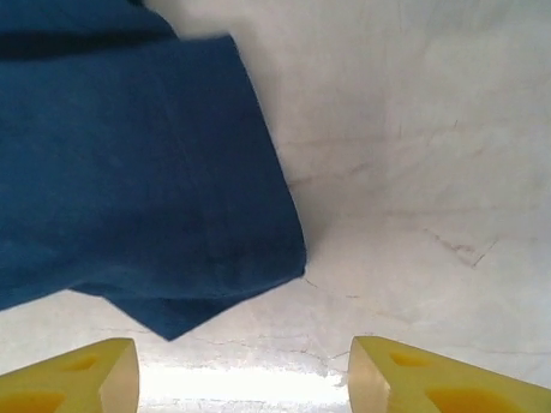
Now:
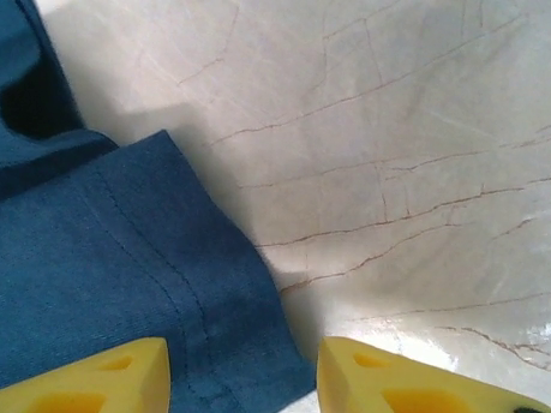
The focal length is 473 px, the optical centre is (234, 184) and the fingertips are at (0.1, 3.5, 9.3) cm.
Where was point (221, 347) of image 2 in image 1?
[236, 219]
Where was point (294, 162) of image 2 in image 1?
[321, 79]
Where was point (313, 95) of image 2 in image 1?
[349, 32]
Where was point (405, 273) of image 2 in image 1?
[387, 180]
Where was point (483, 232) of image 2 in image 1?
[451, 155]
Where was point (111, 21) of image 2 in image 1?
out of view
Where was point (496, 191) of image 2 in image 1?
[466, 125]
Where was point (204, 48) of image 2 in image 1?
out of view
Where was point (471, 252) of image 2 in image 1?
[439, 169]
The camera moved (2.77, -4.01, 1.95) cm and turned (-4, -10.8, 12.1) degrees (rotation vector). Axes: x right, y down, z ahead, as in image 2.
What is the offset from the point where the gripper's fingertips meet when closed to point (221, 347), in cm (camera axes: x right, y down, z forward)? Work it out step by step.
Match in image 1: (236, 219)
Lens distortion: small
Without the rotation = (236, 219) rotated by (4, 10.8, -12.1) degrees = (330, 176)
Disparity in y = 176 − 347 = -171 px
Pixels from centre = 176 − 184 = -8 px
Depth = (focal length × move down − pixels from centre × move ahead) ÷ disparity = (473 × (-4.01) − (-8) × 1.95) ÷ (-171) = (-1896.73 − (-15.6)) ÷ (-171) = -1881.13 ÷ (-171) = 11.0 cm
Right of the camera = (x − centre x) × depth ÷ focal length = (221 − 234) × 11.0 ÷ 473 = -0.3 cm
Down from the camera = (y − centre y) × depth ÷ focal length = (347 − 184) × 11.0 ÷ 473 = 3.8 cm
From the fingertips = (right, down, depth) − fingertips = (-0.3, 3.8, 11.0) − (0.1, 3.5, 9.3) = (-0.4, 0.3, 1.7) cm
Between the fingers? maybe
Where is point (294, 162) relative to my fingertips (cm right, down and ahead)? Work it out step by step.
Match in image 1: (321, 79)
Lens distortion: small
Without the rotation = (321, 79) rotated by (4, 10.8, -12.1) degrees = (390, 11)
Disparity in y = 11 − 162 = -151 px
Pixels from centre = 11 − 184 = -173 px
Depth = (focal length × move down − pixels from centre × move ahead) ÷ disparity = (473 × (-4.01) − (-173) × 1.95) ÷ (-151) = (-1896.73 − (-337.35)) ÷ (-151) = -1559.38 ÷ (-151) = 10.3 cm
Right of the camera = (x − centre x) × depth ÷ focal length = (294 − 234) × 10.3 ÷ 473 = 1.3 cm
Down from the camera = (y − centre y) × depth ÷ focal length = (162 − 184) × 10.3 ÷ 473 = -0.5 cm
From the fingertips = (right, down, depth) − fingertips = (1.3, -0.5, 10.3) − (0.1, 3.5, 9.3) = (1.2, -4.0, 1.0) cm
Between the fingers? no
